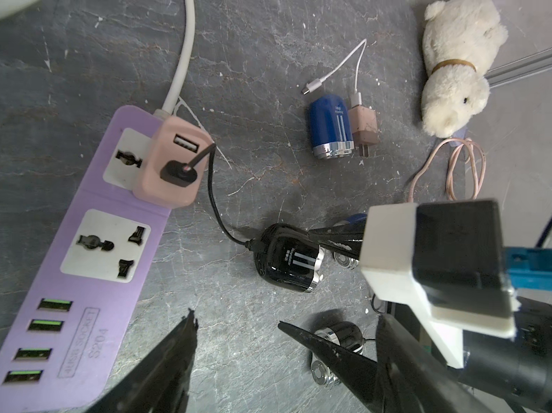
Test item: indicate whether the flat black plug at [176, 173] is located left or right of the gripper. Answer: left
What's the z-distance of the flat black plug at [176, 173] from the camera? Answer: 4.5in
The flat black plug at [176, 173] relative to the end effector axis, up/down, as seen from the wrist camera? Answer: up: 1.9in
